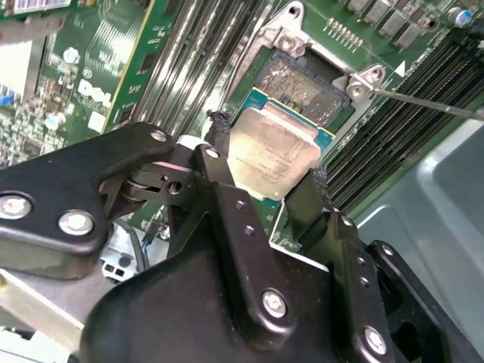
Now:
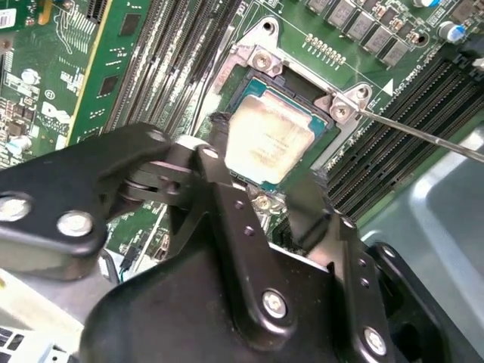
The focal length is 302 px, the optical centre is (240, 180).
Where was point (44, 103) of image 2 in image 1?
[82, 81]
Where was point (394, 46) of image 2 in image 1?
[407, 29]
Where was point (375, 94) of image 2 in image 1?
[388, 75]
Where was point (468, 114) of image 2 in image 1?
[472, 94]
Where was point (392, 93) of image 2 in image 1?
[403, 74]
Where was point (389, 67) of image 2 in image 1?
[402, 50]
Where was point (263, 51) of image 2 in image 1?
[288, 33]
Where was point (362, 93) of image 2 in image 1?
[376, 74]
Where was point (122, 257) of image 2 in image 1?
[143, 233]
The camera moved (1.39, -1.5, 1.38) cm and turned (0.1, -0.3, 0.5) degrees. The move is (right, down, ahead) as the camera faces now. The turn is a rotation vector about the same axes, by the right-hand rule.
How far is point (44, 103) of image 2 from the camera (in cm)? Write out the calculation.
In image 1: (82, 81)
Lens distortion: small
With the camera's turn undone = (82, 81) rotated by (-0.1, 0.3, -0.5) degrees = (83, 83)
Parallax in x = 83 - 44 = 39 px
Pixels from centre = 83 - 240 = -157 px
Depth = (focal length * move right - pixels from centre * move ahead) / parallax = (302 * 1.39 - (-157) * 1.38) / 39 = (419.78 - (-216.66)) / 39 = 636.44 / 39 = 16.3 cm
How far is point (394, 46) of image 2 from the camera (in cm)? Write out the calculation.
In image 1: (407, 29)
Lens distortion: small
With the camera's turn undone = (407, 29) rotated by (-0.1, 0.3, -0.5) degrees = (408, 28)
Parallax in y = 28 - 46 = -18 px
Pixels from centre = 28 - 180 = -152 px
Depth = (focal length * move down - pixels from centre * move ahead) / parallax = (302 * (-1.5) - (-152) * 1.38) / (-18) = (-453 - (-209.76)) / (-18) = -243.24 / (-18) = 13.5 cm
